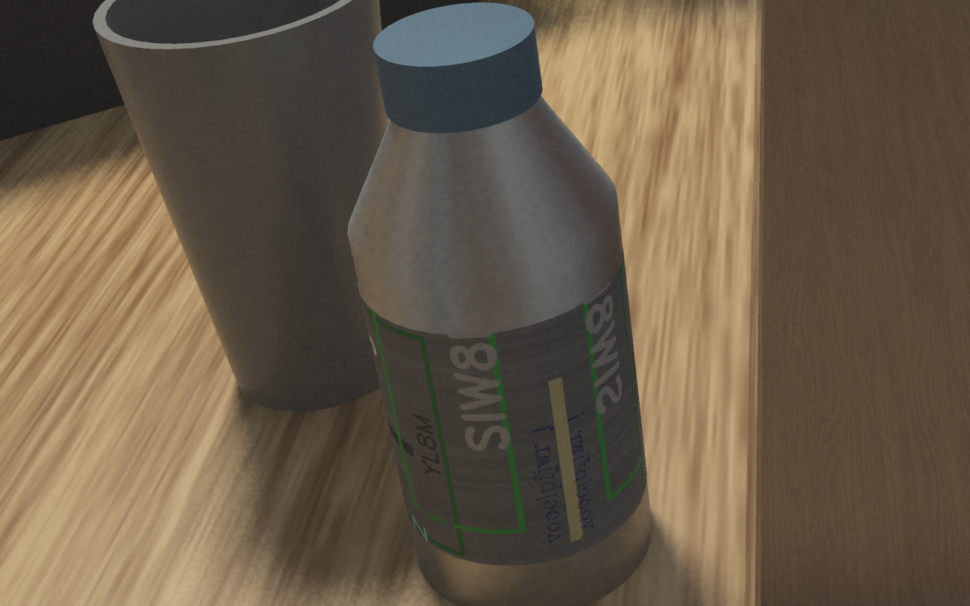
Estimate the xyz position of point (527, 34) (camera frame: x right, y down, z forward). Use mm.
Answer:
(8, -48, 271)

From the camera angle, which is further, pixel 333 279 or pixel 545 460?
pixel 333 279

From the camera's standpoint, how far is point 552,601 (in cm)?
31.4

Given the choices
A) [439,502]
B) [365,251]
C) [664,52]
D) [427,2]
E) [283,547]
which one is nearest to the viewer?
[365,251]

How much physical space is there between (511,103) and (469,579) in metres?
0.10

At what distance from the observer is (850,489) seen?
1.72 metres

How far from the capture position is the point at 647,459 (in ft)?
1.17

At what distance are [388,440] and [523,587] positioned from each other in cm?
7.7

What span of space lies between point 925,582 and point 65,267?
1283 millimetres

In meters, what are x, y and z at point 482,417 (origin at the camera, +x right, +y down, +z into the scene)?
(-0.001, 0.022, 0.290)

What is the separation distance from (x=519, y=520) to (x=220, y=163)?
0.367ft

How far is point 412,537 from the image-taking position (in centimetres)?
33.5

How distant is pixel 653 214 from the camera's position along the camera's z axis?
1.501 feet

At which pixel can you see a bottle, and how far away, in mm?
(499,320), 278 mm

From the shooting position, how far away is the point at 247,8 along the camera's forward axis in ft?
1.28

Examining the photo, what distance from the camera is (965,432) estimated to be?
1.78 meters

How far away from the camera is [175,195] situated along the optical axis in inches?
14.28

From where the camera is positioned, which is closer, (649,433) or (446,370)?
(446,370)
